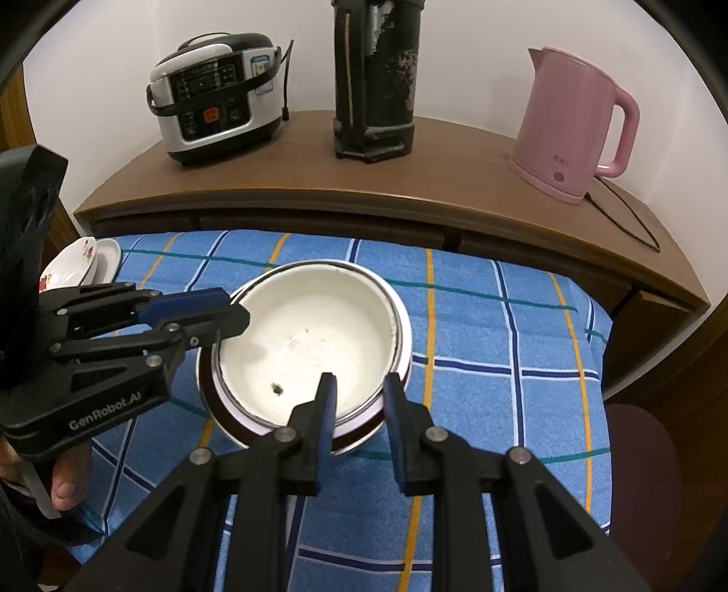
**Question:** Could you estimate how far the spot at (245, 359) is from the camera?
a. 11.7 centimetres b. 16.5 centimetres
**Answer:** b

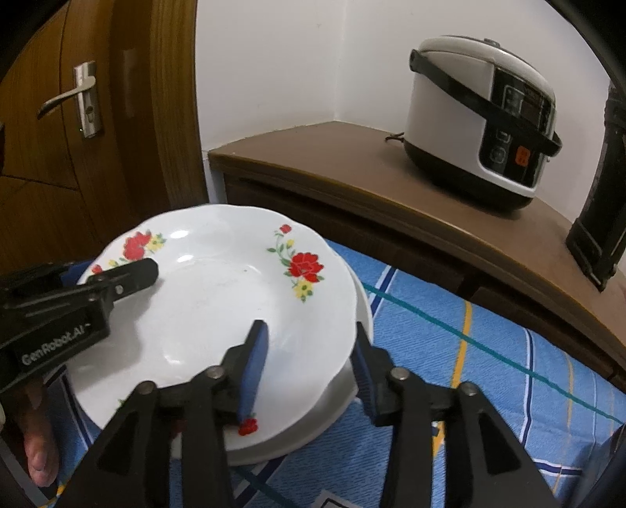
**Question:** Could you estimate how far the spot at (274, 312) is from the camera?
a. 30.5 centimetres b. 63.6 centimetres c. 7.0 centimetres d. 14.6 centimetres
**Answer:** d

